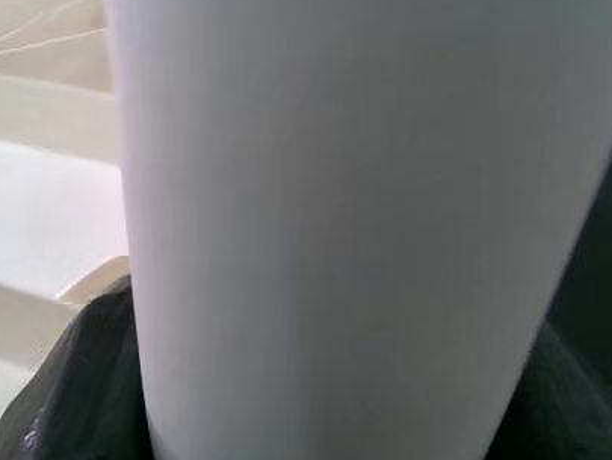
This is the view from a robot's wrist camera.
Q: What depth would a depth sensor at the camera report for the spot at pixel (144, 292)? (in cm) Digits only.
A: 5.5
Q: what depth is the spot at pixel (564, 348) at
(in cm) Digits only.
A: 6.6
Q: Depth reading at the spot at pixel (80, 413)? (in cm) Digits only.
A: 5.6
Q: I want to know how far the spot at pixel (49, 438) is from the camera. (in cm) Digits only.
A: 5.4
